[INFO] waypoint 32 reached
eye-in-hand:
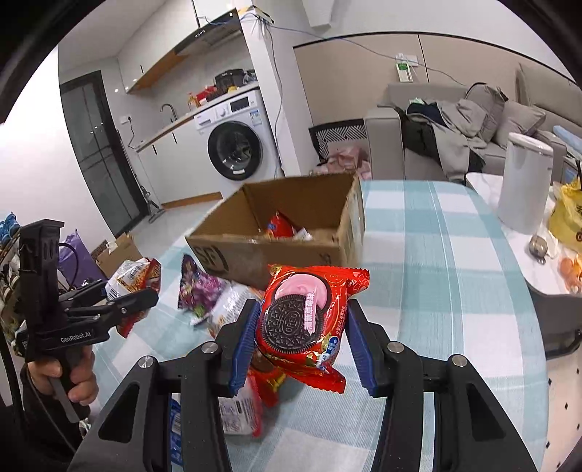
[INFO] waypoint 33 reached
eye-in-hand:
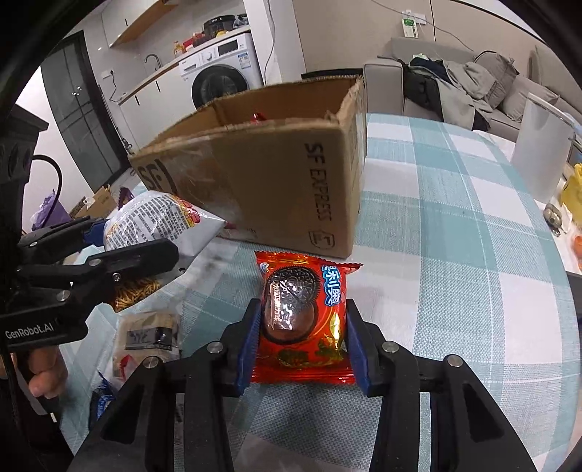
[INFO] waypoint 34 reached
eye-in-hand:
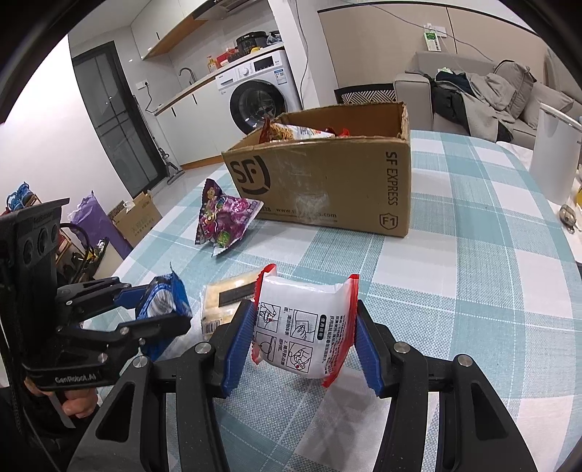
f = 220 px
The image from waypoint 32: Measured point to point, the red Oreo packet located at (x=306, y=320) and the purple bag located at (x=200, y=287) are twenty-one centimetres apart.
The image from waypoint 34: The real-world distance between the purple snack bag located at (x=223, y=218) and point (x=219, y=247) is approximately four centimetres.
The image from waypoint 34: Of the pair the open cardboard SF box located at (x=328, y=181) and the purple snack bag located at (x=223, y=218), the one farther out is the purple snack bag.
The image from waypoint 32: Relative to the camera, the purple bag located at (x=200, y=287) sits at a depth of twenty-seven centimetres.
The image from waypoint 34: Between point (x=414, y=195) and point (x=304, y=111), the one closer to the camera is point (x=414, y=195).
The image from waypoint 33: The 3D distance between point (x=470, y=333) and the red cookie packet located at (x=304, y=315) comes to eleven centimetres.
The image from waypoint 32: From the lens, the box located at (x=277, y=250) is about twenty centimetres away.
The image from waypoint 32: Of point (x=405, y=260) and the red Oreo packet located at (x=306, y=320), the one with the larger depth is point (x=405, y=260).
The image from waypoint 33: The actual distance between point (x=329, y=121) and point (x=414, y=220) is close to thirteen centimetres.
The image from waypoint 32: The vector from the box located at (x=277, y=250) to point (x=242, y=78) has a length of two hundred seven centimetres.
